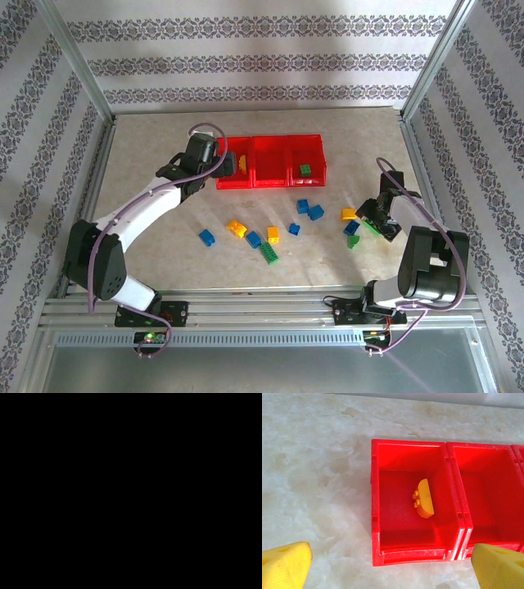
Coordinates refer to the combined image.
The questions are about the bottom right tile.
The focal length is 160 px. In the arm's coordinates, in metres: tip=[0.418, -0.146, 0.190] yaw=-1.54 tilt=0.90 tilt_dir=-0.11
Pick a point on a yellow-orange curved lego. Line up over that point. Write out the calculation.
Yellow-orange curved lego: at (424, 498)
Going straight down, the gripper lands at: (374, 559)
Offset right in the image ≈ 0.079 m
Offset up in the image ≈ 0.096 m
Image right, in the arm's axes = (cos(yaw), sin(yaw)) = (cos(-1.54), sin(-1.54)) = (0.031, -1.000)
Image up, in the arm's axes = (-sin(yaw), cos(yaw)) = (1.000, 0.031)
Move = offset right × image right + offset up × image up = 0.079 × (0.031, -1.000) + 0.096 × (1.000, 0.031) = (0.098, -0.076) m
Goal = tip + move = (0.418, -0.146) + (0.098, -0.076) = (0.516, -0.222) m
Length of the move = √(0.098² + (-0.076)²) = 0.124 m
Lined up already (within 0.02 m)? 0.124 ≥ 0.02, so no
